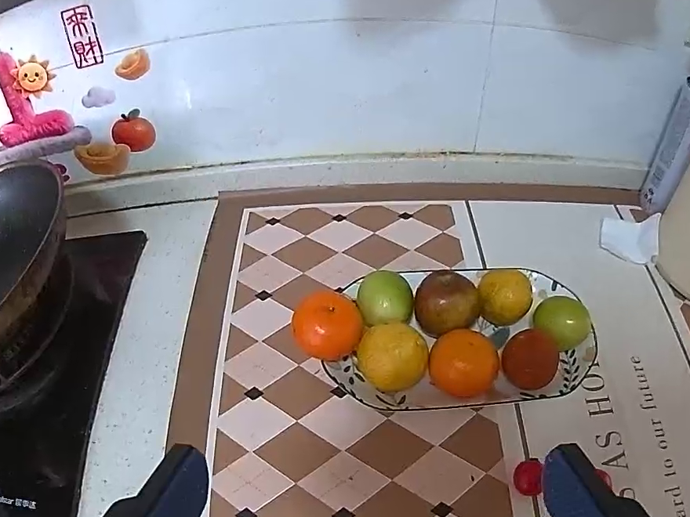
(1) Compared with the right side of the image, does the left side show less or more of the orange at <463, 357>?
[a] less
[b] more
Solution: a
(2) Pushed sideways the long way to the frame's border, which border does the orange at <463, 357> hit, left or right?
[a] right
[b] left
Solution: b
